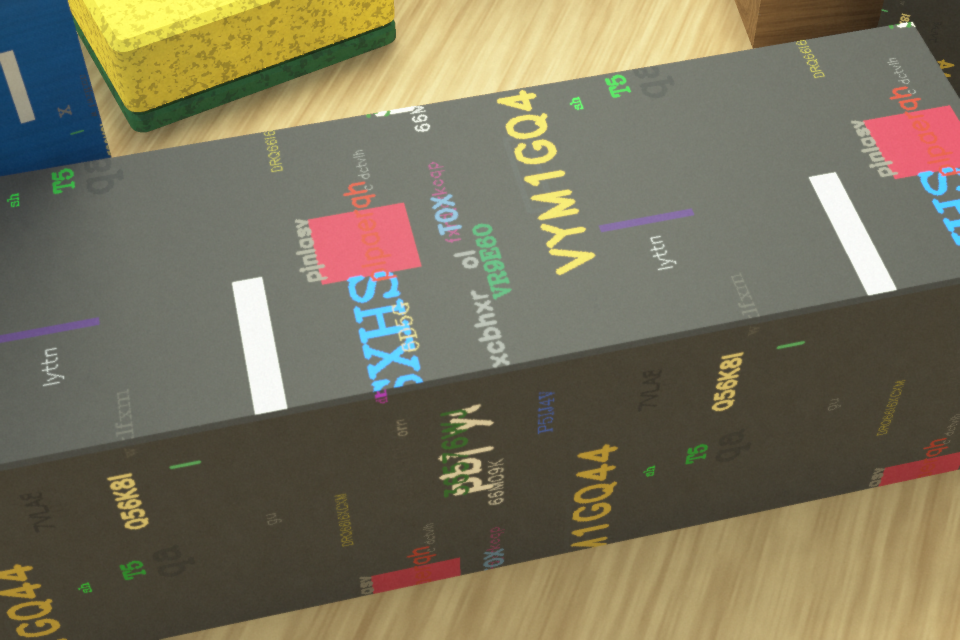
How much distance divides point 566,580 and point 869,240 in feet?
0.30

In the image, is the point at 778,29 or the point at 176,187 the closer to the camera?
the point at 176,187

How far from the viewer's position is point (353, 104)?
0.39 m

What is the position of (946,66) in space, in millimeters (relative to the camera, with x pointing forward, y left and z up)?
(366, -111, 60)

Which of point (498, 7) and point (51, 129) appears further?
point (498, 7)

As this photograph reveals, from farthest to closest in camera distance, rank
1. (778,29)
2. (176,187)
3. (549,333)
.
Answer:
(778,29)
(176,187)
(549,333)

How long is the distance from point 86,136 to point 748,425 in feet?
0.45

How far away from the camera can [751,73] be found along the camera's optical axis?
0.30m

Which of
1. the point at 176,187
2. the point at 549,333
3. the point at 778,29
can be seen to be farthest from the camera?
the point at 778,29

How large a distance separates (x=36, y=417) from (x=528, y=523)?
0.10 meters

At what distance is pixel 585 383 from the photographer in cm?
26.5

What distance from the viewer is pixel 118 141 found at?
384mm

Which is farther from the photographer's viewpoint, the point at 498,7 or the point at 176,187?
the point at 498,7

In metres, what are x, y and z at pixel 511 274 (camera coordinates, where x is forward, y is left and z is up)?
(0.269, -0.005, 0.008)

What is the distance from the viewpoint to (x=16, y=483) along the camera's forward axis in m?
0.25

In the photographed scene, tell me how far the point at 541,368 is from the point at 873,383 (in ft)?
0.23

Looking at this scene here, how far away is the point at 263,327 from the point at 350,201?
3.2cm

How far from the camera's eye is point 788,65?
0.988 feet

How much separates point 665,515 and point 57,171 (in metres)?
0.14

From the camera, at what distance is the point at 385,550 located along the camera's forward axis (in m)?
0.29

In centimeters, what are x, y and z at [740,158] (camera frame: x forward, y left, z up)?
(28.6, -4.8, 3.0)

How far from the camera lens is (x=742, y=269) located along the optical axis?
0.883 ft

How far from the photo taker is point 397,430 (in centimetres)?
26.2
